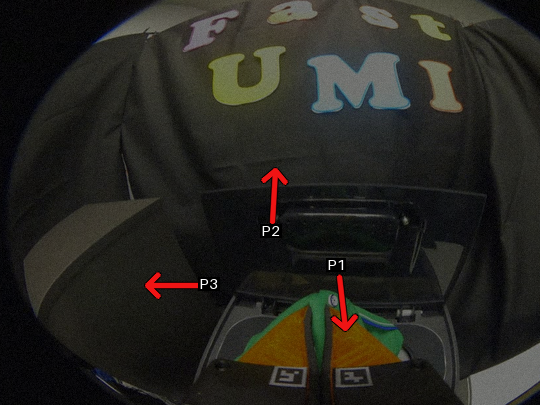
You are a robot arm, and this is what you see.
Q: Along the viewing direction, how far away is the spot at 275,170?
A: 0.826 meters
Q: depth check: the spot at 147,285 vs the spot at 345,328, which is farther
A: the spot at 147,285
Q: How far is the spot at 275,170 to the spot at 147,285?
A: 0.658 meters
